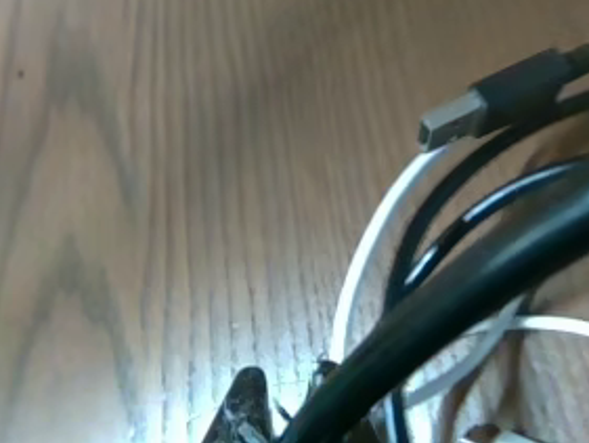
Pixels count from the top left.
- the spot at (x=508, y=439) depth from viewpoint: 153 millimeters
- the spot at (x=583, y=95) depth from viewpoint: 166 millimeters
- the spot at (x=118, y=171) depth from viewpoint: 249 millimeters
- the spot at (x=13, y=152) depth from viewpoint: 287 millimeters
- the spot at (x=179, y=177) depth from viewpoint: 232 millimeters
